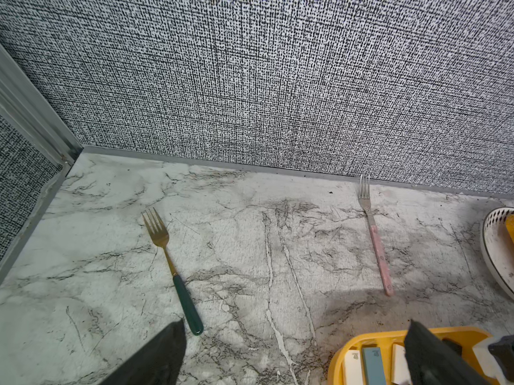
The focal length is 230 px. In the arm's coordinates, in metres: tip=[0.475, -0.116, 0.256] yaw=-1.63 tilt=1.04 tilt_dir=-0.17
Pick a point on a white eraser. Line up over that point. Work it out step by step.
White eraser: at (353, 376)
Going straight down, the gripper lands at: (257, 347)
Error right in the picture: about 0.123 m
Error up in the picture: about -0.030 m
Picture right, in the arm's axes = (cos(yaw), sin(yaw)) = (cos(-1.63), sin(-1.63)) = (-0.059, -0.998)
Picture up, in the arm's axes = (-sin(yaw), cos(yaw)) = (0.998, -0.059)
Move = error right * picture right + error up * picture up = 0.123 * (-0.059, -0.998) + (-0.030) * (0.998, -0.059) = (-0.037, -0.121) m
New position = tip + move = (0.475, -0.116) + (-0.037, -0.121) = (0.438, -0.237) m
Length of the move = sqrt((-0.037)^2 + (-0.121)^2) = 0.127 m
Lined up before moving (within 0.02 m)? 0.127 >= 0.02, so no
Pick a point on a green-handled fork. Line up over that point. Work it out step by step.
Green-handled fork: at (154, 223)
Going straight down, the gripper lands at: (257, 347)
Error right in the picture: about -0.170 m
Error up in the picture: about 0.155 m
Picture right, in the arm's axes = (cos(yaw), sin(yaw)) = (cos(-1.63), sin(-1.63)) = (-0.059, -0.998)
Picture up, in the arm's axes = (-sin(yaw), cos(yaw)) = (0.998, -0.059)
Move = error right * picture right + error up * picture up = -0.170 * (-0.059, -0.998) + 0.155 * (0.998, -0.059) = (0.165, 0.161) m
New position = tip + move = (0.475, -0.116) + (0.165, 0.161) = (0.640, 0.045) m
Length of the move = sqrt(0.165^2 + 0.161^2) = 0.231 m
Lined up before moving (within 0.02 m)? 0.231 >= 0.02, so no
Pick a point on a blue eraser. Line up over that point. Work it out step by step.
Blue eraser: at (373, 366)
Going straight down, the gripper lands at: (257, 347)
Error right in the picture: about 0.149 m
Error up in the picture: about -0.020 m
Picture right, in the arm's axes = (cos(yaw), sin(yaw)) = (cos(-1.63), sin(-1.63)) = (-0.059, -0.998)
Picture up, in the arm's axes = (-sin(yaw), cos(yaw)) = (0.998, -0.059)
Move = error right * picture right + error up * picture up = 0.149 * (-0.059, -0.998) + (-0.020) * (0.998, -0.059) = (-0.029, -0.148) m
New position = tip + move = (0.475, -0.116) + (-0.029, -0.148) = (0.446, -0.264) m
Length of the move = sqrt((-0.029)^2 + (-0.148)^2) = 0.151 m
Lined up before moving (within 0.02 m)? 0.151 >= 0.02, so no
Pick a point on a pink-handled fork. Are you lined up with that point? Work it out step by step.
Pink-handled fork: at (364, 180)
Going straight down, the gripper lands at: (257, 347)
Error right in the picture: about 0.198 m
Error up in the picture: about 0.274 m
Picture right, in the arm's axes = (cos(yaw), sin(yaw)) = (cos(-1.63), sin(-1.63)) = (-0.059, -0.998)
Picture up, in the arm's axes = (-sin(yaw), cos(yaw)) = (0.998, -0.059)
Move = error right * picture right + error up * picture up = 0.198 * (-0.059, -0.998) + 0.274 * (0.998, -0.059) = (0.262, -0.214) m
New position = tip + move = (0.475, -0.116) + (0.262, -0.214) = (0.737, -0.330) m
Length of the move = sqrt(0.262^2 + (-0.214)^2) = 0.338 m
Lined up (within 0.02 m)? 0.338 >= 0.02, so no
